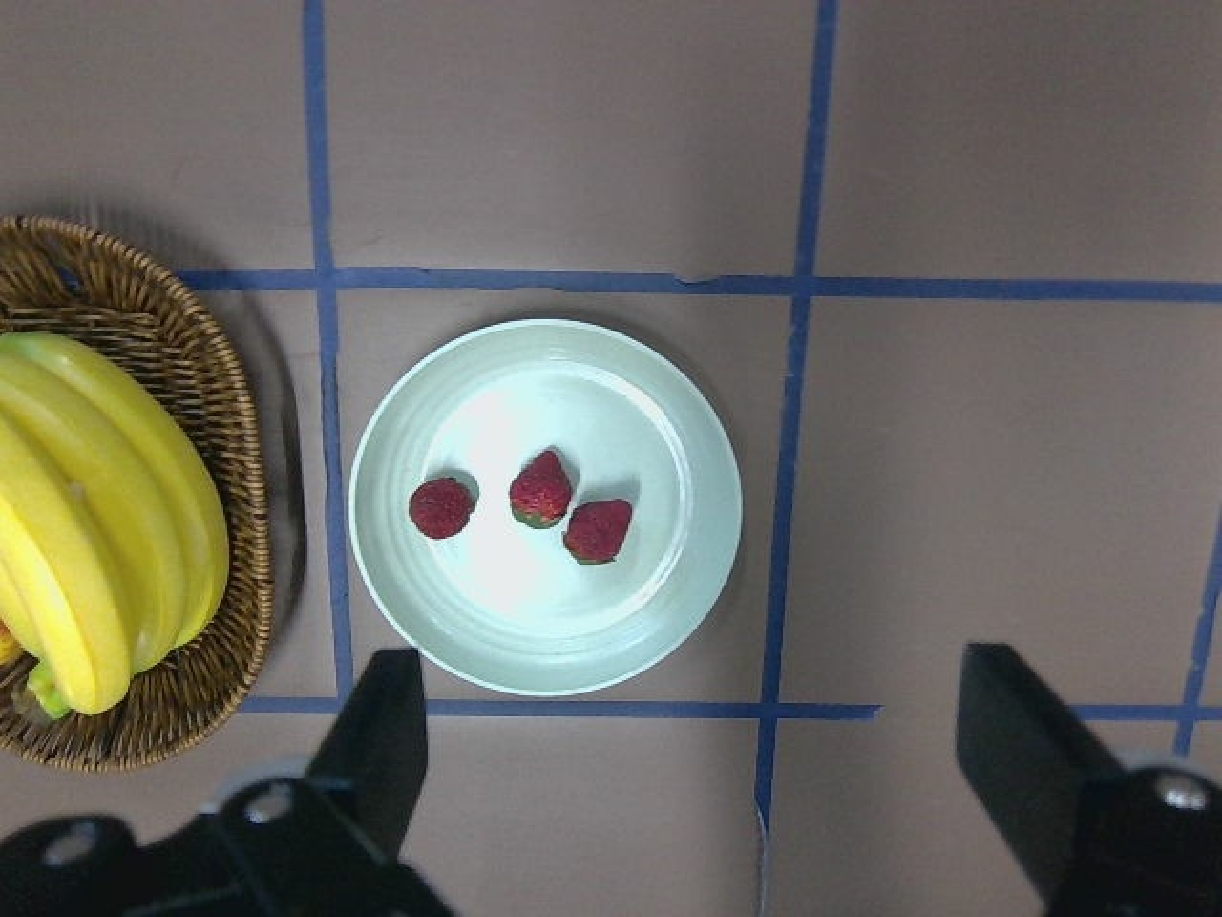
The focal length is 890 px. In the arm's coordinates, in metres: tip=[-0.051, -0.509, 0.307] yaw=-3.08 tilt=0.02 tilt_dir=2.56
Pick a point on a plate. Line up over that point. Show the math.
Plate: at (650, 402)
Spot straight below the gripper: (652, 404)
Error right in the image ≈ -0.002 m
Error up in the image ≈ 0.001 m
Image right, in the arm's axes = (cos(yaw), sin(yaw)) = (cos(-3.08), sin(-3.08)) = (-0.998, -0.062)
Image up, in the arm's axes = (-sin(yaw), cos(yaw)) = (0.062, -0.998)
Move = error right · image right + error up · image up = -0.002 · (-0.998, -0.062) + 0.001 · (0.062, -0.998) = (0.002, -0.001) m
New position = tip + move = (-0.051, -0.509) + (0.002, -0.001) = (-0.049, -0.510) m
Length of the move = √(0.002² + (-0.001)²) = 0.002 m
Lined up already (within 0.02 m)? 0.002 < 0.02, so yes
